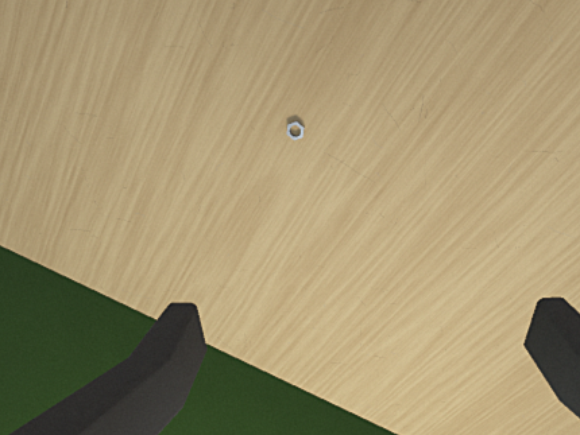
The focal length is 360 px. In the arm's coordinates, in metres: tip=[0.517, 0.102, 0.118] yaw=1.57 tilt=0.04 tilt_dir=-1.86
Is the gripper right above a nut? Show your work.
Nut: at (296, 136)
Spot straight below the gripper: (354, 154)
Gap right in the image ≈ -0.047 m
Gap up in the image ≈ 0.016 m
Image right, in the arm's axes = (cos(yaw), sin(yaw)) = (cos(1.57), sin(1.57)) = (0.001, 1.000)
Image up, in the arm's axes = (-sin(yaw), cos(yaw)) = (-1.000, 0.001)
Move = gap right · image right + gap up · image up = -0.047 · (0.001, 1.000) + 0.016 · (-1.000, 0.001) = (-0.016, -0.047) m
New position = tip + move = (0.517, 0.102) + (-0.016, -0.047) = (0.501, 0.055) m
Distance to move = √((-0.016)² + (-0.047)²) = 0.050 m
Lined up (within 0.02 m)? 0.050 ≥ 0.02, so no
